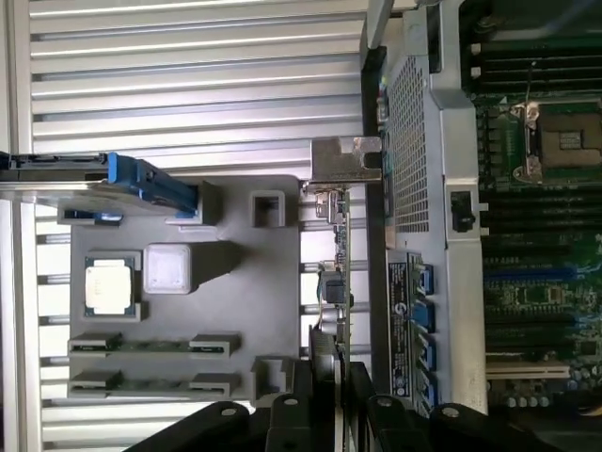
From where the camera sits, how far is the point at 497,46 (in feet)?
1.07

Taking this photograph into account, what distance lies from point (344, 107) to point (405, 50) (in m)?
0.16

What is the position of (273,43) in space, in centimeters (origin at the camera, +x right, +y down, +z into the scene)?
(-2.6, -18.1, 35.7)

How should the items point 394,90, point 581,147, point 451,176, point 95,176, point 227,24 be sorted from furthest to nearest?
point 227,24, point 581,147, point 394,90, point 95,176, point 451,176

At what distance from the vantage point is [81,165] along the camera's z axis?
7.84 inches

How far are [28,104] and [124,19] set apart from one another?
0.418 feet

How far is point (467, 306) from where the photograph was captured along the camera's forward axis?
175 mm

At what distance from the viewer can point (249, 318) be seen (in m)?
0.34

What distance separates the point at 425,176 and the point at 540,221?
18.3 centimetres

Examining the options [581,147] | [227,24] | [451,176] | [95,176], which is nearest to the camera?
[451,176]

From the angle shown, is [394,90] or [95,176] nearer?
[95,176]

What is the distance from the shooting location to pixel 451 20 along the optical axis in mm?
195

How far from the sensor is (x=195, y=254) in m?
0.21

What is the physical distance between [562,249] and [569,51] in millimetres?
175

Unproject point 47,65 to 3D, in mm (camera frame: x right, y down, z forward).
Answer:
(-252, -165, 365)

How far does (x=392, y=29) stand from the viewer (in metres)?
0.28

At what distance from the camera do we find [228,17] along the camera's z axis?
35.8 cm

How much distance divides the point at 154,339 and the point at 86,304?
0.227 feet

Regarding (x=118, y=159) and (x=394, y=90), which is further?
(x=394, y=90)

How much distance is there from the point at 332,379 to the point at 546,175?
0.30 meters

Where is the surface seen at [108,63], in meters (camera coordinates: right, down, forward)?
(-0.189, -0.165, 0.363)

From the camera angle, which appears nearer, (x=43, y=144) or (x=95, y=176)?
(x=95, y=176)

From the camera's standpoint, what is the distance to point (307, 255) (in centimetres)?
35.1
